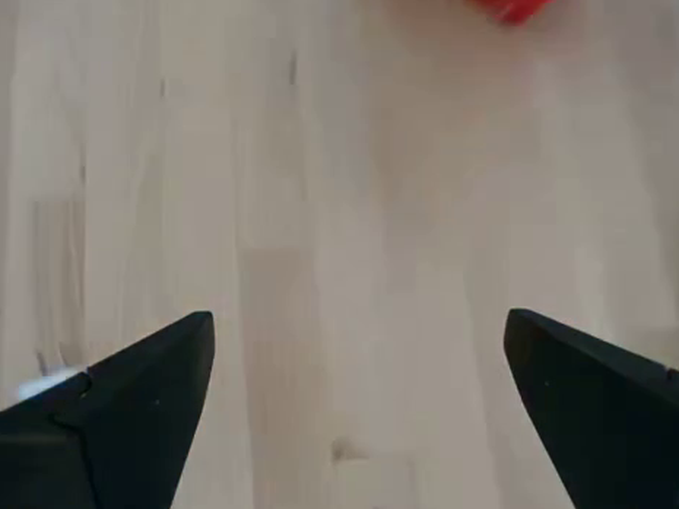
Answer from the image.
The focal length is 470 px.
depth check: point (x=536, y=37) vs point (x=361, y=239), which is farther
point (x=536, y=37)
Depth of point (x=62, y=44) from the viewer? Measure in centimeters.
31.3 cm
Depth reading at point (x=497, y=382)? Measure in centimeters.
29.6 cm
What's the depth of point (x=229, y=360) in this frame? Measure in centimeters.
28.2 cm
